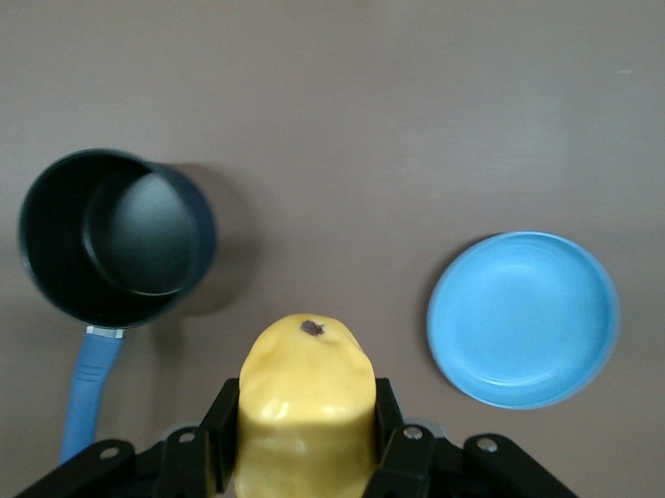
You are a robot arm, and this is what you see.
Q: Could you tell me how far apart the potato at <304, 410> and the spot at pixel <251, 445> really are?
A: 2.0 centimeters.
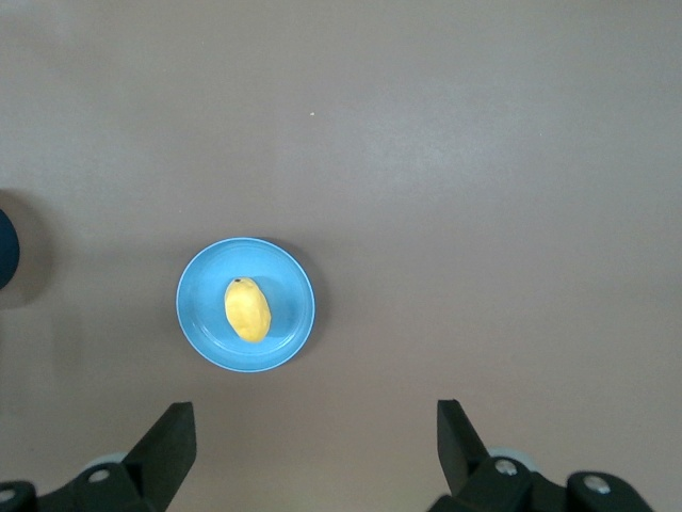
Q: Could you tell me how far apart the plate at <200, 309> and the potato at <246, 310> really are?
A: 10.4 centimeters.
